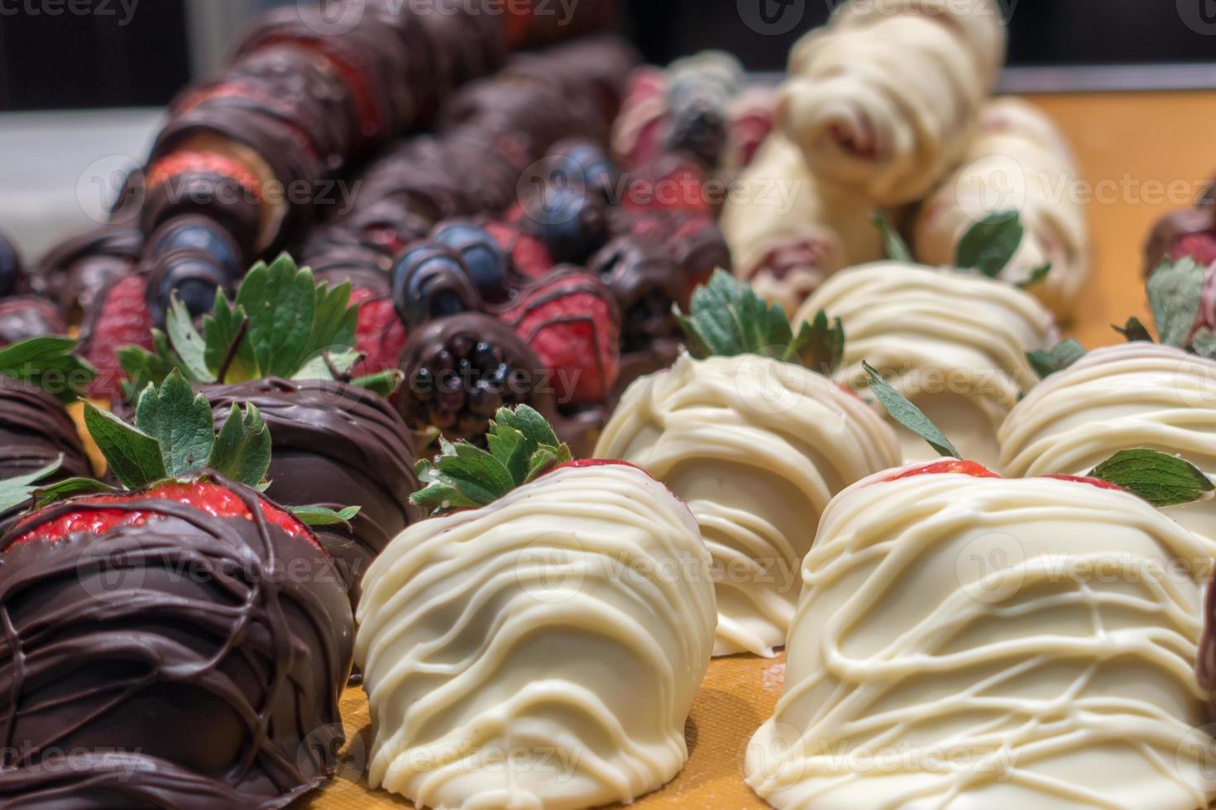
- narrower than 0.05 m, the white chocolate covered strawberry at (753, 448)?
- Yes
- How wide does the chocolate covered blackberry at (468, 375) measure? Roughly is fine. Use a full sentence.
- The chocolate covered blackberry at (468, 375) is roughly 0.02 m across.
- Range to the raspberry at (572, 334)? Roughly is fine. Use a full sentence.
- From the lens, the raspberry at (572, 334) is about 0.34 m away.
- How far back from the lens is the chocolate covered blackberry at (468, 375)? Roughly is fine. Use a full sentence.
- The chocolate covered blackberry at (468, 375) is at a depth of 0.30 m.
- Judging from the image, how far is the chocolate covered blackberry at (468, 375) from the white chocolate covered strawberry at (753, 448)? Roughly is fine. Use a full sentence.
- The distance of the chocolate covered blackberry at (468, 375) from the white chocolate covered strawberry at (753, 448) is about 0.05 m.
